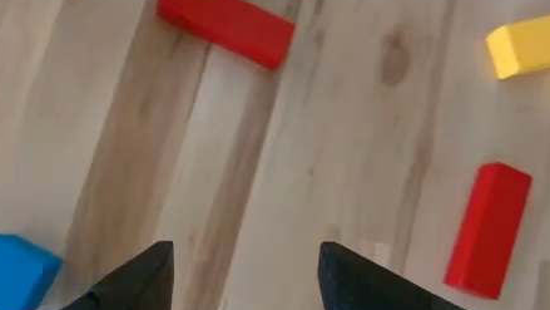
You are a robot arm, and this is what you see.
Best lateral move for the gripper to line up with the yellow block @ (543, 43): right.
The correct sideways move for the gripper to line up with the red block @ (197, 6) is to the left.
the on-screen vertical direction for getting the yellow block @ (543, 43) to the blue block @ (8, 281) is down
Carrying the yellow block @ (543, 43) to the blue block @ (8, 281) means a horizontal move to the left in the frame.
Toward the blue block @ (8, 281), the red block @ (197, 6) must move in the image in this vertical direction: down.
